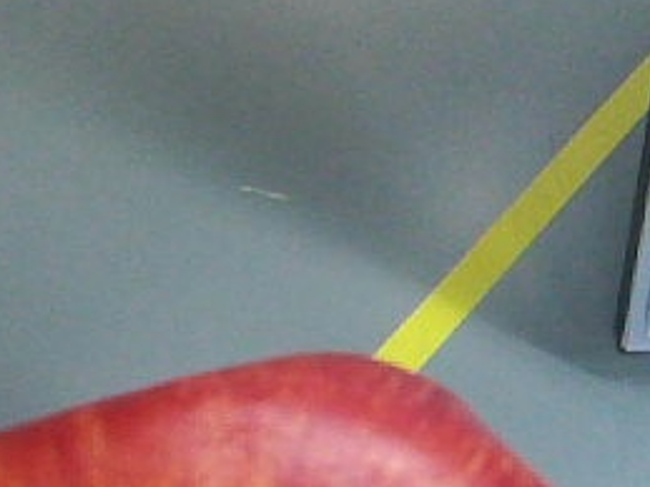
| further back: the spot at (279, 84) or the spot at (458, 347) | the spot at (279, 84) |
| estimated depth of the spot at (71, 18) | 1.97 m |
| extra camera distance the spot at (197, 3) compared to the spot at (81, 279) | 0.41 m |
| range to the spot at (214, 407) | 0.10 m |
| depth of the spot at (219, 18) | 1.94 m |
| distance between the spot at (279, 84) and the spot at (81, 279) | 0.45 m |
